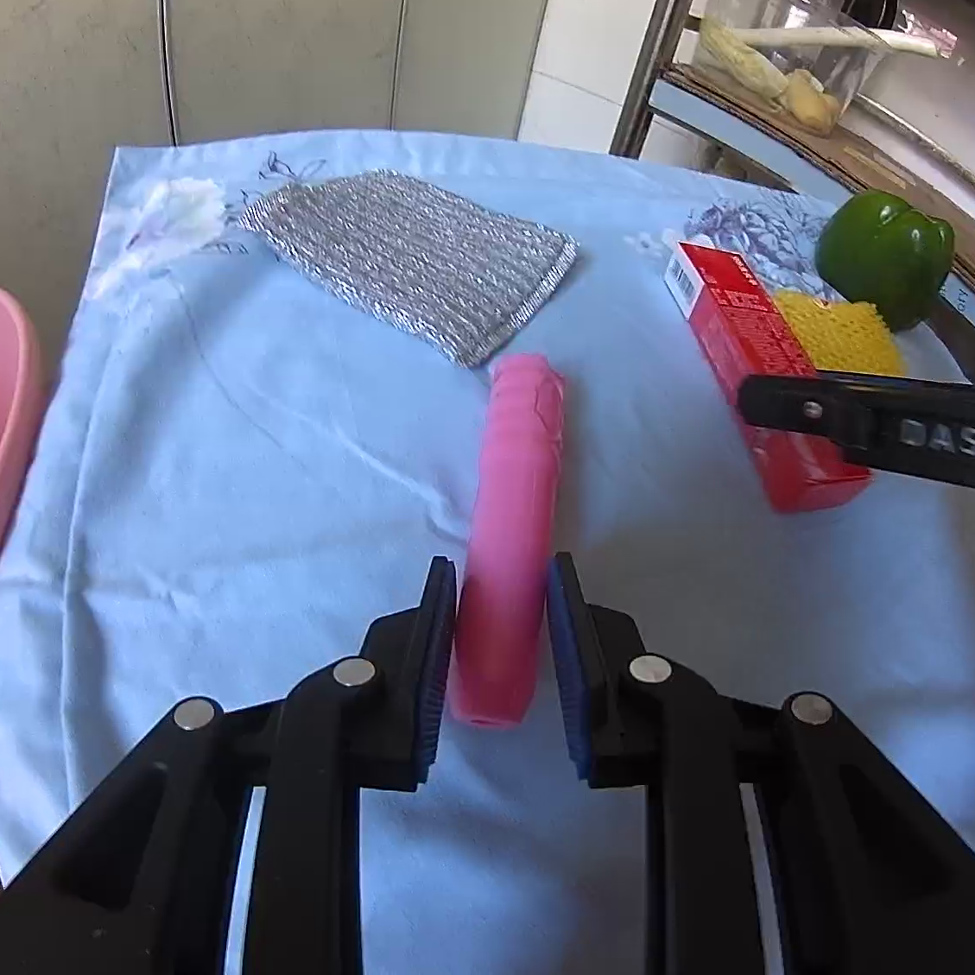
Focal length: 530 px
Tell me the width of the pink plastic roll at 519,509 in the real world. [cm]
about 2.1 cm
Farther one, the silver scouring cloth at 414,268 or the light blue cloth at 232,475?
the silver scouring cloth
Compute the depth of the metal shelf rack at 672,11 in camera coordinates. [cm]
about 41.4 cm
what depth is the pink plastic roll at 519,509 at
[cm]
about 13.5 cm
